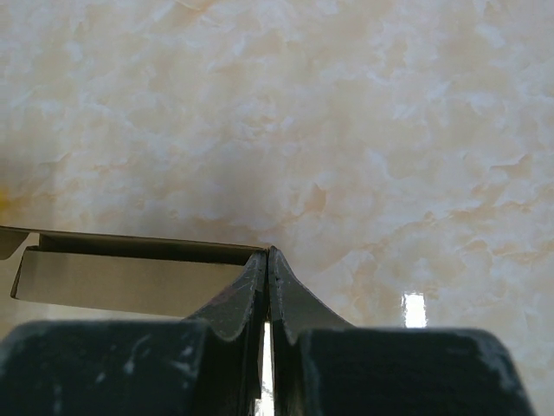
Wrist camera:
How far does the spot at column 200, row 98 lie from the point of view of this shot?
That's 276 mm.

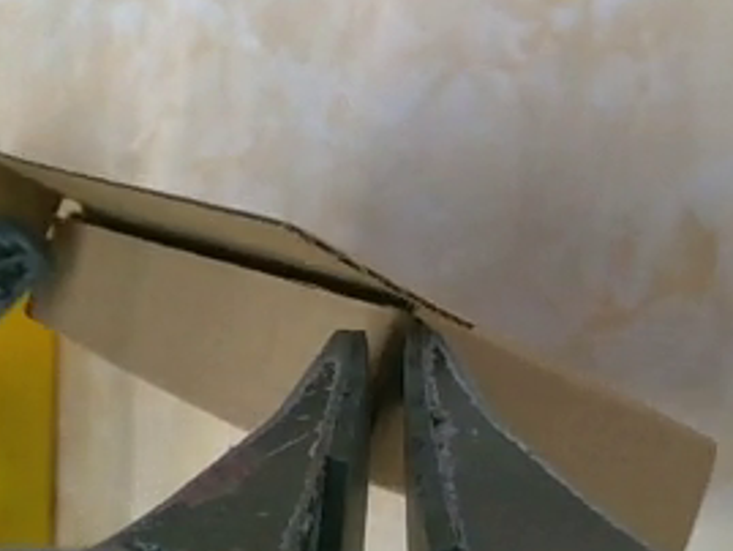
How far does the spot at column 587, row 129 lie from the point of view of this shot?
That's 247 mm.

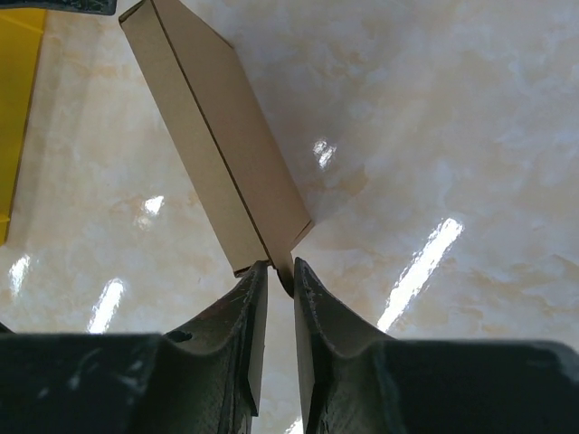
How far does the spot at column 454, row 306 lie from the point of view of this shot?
That's 224 mm.

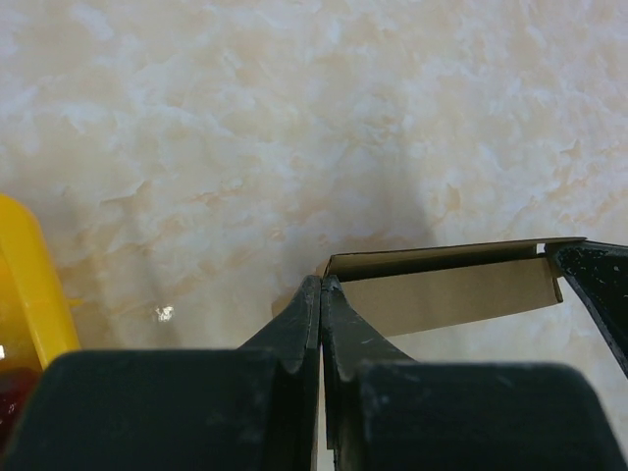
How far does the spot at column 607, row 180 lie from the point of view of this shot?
That's 340 mm.

